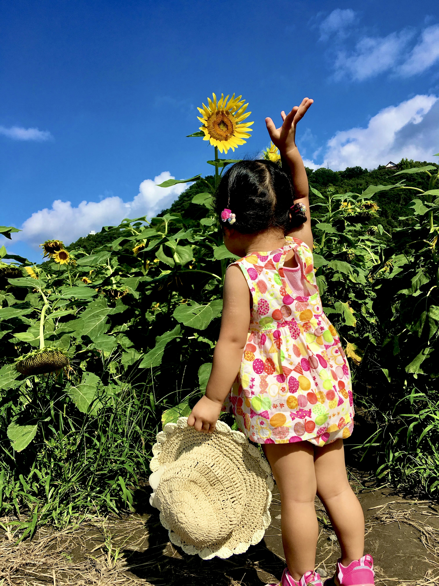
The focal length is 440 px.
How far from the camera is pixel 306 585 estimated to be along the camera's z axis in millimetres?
1353

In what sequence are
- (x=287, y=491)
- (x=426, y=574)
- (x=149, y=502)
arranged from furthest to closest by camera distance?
(x=149, y=502)
(x=426, y=574)
(x=287, y=491)

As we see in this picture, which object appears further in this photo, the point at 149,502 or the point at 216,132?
the point at 216,132

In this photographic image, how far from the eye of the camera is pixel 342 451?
1.51 metres

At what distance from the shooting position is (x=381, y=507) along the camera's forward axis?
2.02 metres

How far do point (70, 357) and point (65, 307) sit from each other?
787 mm

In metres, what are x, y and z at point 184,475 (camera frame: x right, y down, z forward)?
(-0.11, 0.58, 1.42)

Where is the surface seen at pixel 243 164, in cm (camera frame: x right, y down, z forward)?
(8, -44, 153)

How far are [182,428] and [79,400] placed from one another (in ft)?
2.40

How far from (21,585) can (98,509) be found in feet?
1.47

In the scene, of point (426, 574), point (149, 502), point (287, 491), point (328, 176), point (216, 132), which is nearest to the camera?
point (287, 491)

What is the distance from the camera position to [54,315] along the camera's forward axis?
6.96ft

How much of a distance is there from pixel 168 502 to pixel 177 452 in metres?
0.18

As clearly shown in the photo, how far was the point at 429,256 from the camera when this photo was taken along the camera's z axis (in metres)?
2.27

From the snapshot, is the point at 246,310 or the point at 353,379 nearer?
the point at 246,310

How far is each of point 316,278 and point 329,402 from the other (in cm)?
127

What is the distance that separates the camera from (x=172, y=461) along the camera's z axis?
1.55 meters

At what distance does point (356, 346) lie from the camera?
2.98 m

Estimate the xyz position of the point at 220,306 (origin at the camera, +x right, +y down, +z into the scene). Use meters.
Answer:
(0.01, 0.06, 2.09)

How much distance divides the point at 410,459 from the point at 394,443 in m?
0.10

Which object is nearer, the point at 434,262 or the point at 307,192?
the point at 307,192

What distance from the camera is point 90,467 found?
2.04 meters

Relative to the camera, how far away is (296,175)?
162 centimetres
